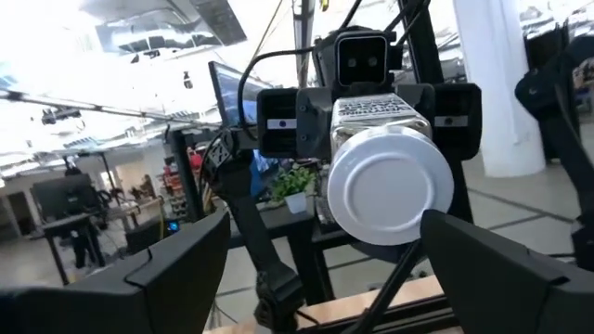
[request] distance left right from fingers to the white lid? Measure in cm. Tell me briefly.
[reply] It's 2.1 cm to the right.
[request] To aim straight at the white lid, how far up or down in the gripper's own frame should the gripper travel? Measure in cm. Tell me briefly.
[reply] Move 1.3 cm up.
